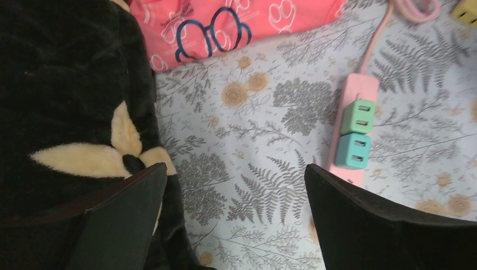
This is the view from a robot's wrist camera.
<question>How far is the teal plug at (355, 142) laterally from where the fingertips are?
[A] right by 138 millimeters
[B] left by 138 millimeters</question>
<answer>[A]</answer>
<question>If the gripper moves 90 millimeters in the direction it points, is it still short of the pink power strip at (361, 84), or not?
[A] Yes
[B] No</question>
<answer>[A]</answer>
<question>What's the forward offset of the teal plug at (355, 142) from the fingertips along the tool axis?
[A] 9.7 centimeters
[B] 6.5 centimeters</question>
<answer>[A]</answer>
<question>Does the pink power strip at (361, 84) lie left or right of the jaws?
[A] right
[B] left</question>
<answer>[A]</answer>
